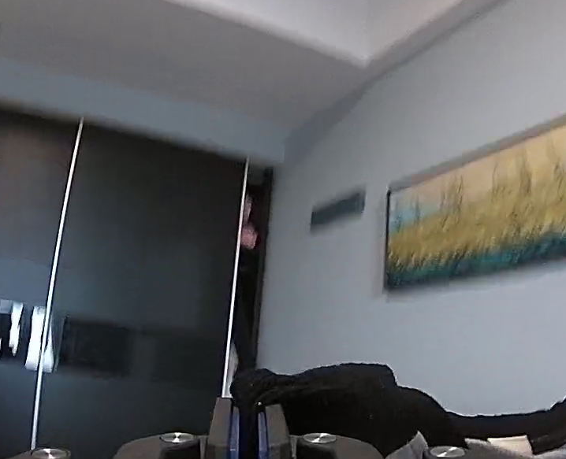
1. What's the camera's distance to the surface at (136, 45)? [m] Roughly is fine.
2.14 m
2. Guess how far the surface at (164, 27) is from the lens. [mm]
2037 mm
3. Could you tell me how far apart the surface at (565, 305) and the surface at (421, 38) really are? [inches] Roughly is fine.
44 in
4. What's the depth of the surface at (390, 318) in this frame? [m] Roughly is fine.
1.91 m
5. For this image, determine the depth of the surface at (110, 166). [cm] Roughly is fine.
234 cm
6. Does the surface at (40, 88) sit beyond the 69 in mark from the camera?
yes
